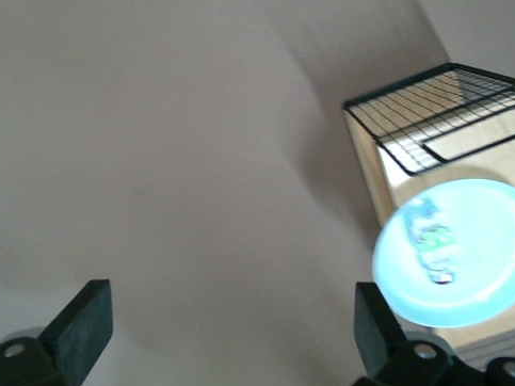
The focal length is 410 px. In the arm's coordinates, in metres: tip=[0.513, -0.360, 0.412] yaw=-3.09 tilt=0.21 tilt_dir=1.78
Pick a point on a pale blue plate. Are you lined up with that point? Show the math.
Pale blue plate: pixel (486, 245)
Where the gripper would land: (240, 104)
Offset right in the image ≈ 0.272 m
Offset up in the image ≈ -0.137 m
Image right, in the arm's axes = (cos(yaw), sin(yaw)) = (cos(-3.09), sin(-3.09)) = (-0.999, -0.052)
Image up, in the arm's axes = (-sin(yaw), cos(yaw)) = (0.052, -0.999)
Move = offset right * image right + offset up * image up = 0.272 * (-0.999, -0.052) + (-0.137) * (0.052, -0.999) = (-0.279, 0.123) m
New position = tip + move = (0.513, -0.360) + (-0.279, 0.123) = (0.234, -0.237) m
Distance to move = sqrt((-0.279)^2 + 0.123^2) = 0.305 m
Lined up (within 0.02 m)? 0.305 >= 0.02, so no
